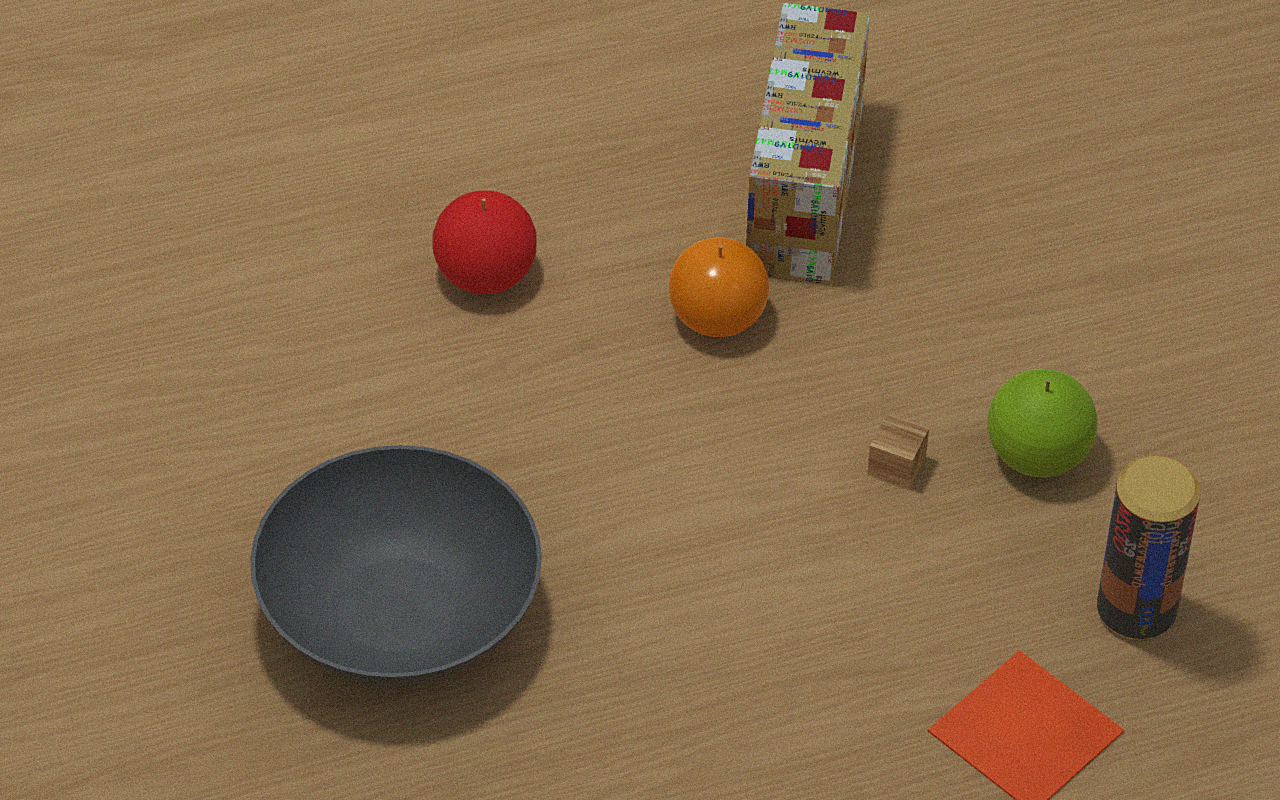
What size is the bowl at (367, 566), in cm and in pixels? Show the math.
Physical size ≈ 18.8 cm
Edge pixels: (251, 575), (541, 555)
Size in pixels = √((541 − 251)² + (575 − 555)²) = 291 px
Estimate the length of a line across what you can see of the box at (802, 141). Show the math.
Physical size ≈ 6.7 cm
Edge pixels: (758, 134), (854, 151)
Size in pixels = √((854 − 758)² + (151 − 134)²) = 97 px
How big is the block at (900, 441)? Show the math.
Physical size ≈ 4.2 cm
Edge pixels: (887, 480), (908, 421)
Size in pixels = √((908 − 887)² + (480 − 421)²) = 63 px
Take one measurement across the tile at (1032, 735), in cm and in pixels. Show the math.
Physical size ≈ 8.8 cm
Edge pixels: (974, 690), (1078, 771)
Size in pixels = √((1078 − 974)² + (771 − 690)²) = 132 px
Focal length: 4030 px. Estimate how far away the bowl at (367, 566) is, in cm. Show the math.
Depth = focal length × physical size ÷ size in pixels = 4030 × 18.8 ÷ 291 = 260.4 cm
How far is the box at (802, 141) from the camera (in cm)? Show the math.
Depth = focal length × physical size ÷ size in pixels = 4030 × 6.7 ÷ 97 = 278.4 cm
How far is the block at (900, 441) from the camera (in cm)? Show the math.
Depth = focal length × physical size ÷ size in pixels = 4030 × 4.2 ÷ 63 = 268.7 cm
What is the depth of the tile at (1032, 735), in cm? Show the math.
Depth = focal length × physical size ÷ size in pixels = 4030 × 8.8 ÷ 132 = 268.7 cm
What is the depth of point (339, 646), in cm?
262.0
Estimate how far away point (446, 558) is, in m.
2.668
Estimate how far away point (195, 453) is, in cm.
272.9
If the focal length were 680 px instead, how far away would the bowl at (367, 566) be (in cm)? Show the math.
Depth = focal length × physical size ÷ size in pixels = 680 × 18.8 ÷ 291 = 43.9 cm
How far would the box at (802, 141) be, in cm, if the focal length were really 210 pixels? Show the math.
Depth = focal length × physical size ÷ size in pixels = 210 × 6.7 ÷ 97 = 14.5 cm
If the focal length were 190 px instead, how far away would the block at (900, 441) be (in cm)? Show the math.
Depth = focal length × physical size ÷ size in pixels = 190 × 4.2 ÷ 63 = 12.7 cm
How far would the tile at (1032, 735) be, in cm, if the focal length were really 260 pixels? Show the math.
Depth = focal length × physical size ÷ size in pixels = 260 × 8.8 ÷ 132 = 17.3 cm
